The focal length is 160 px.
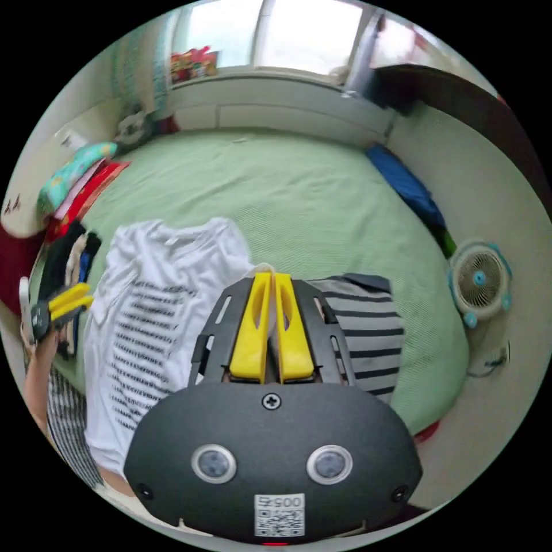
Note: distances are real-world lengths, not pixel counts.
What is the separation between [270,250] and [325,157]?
2.358 feet

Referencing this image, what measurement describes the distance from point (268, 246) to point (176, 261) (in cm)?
22.8

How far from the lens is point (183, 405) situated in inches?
1.57

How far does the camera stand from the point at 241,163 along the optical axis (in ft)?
1.91

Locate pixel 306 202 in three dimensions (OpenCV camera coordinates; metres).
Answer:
(0.089, -0.245, 0.479)

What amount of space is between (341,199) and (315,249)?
282 mm

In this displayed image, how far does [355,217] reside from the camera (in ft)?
1.56

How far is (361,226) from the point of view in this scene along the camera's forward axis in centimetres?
45.7

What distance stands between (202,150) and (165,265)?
72.4 cm

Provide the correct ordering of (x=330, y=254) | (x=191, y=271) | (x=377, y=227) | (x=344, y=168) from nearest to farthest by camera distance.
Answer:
(x=191, y=271), (x=330, y=254), (x=377, y=227), (x=344, y=168)

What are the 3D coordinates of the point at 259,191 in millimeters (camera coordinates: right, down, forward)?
(-62, -291, 485)

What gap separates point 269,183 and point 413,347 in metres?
0.67

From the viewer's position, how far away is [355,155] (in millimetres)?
797

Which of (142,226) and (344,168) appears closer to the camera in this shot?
(142,226)

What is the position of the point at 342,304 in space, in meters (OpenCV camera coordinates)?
(0.115, 0.045, 0.271)

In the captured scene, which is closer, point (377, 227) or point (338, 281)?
point (338, 281)

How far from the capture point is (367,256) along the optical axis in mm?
405

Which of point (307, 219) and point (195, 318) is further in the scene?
point (307, 219)

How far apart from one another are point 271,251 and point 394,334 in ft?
1.03

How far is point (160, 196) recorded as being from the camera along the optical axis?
0.44 meters

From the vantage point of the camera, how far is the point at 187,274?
0.33m

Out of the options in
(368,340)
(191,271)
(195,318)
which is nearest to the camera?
(368,340)

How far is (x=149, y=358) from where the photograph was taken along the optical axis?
24.3 centimetres
